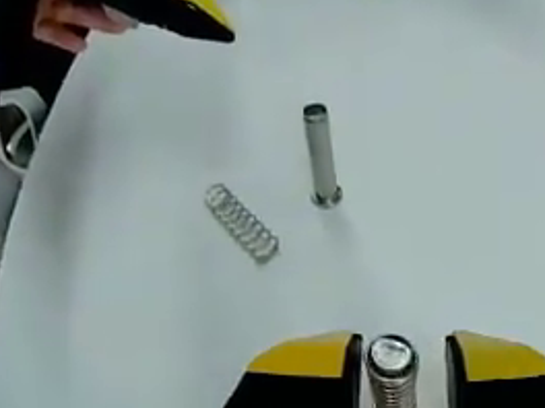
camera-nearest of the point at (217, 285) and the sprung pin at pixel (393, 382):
The sprung pin at pixel (393, 382).
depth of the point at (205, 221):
24.8 cm.
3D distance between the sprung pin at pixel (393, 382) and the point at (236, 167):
18.3 cm.
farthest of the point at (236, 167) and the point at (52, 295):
The point at (236, 167).
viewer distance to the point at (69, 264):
24.2 cm.
